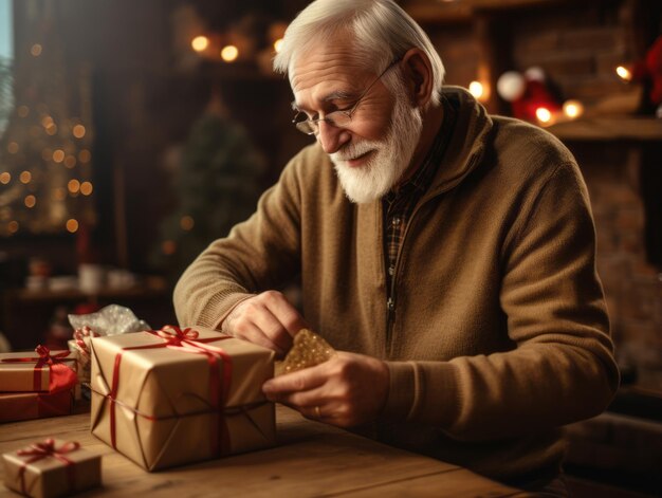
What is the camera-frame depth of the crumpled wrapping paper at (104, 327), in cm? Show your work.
Edge pixels: (80, 382), (146, 322)
True size across the view ≈ 18.1 cm
Apparent size = √((146 − 80)² + (382 − 322)²) = 89 px
Focal length ≈ 830 px
Depth = focal length × true size / apparent size = 830 × 18.1 / 89 = 168.8 cm
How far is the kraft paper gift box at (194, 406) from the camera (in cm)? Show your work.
Edge pixels: (90, 404), (274, 404)
True size across the view ≈ 27.4 cm
Apparent size = 274 − 90 = 184 px
Depth = focal length × true size / apparent size = 830 × 27.4 / 184 = 123.6 cm
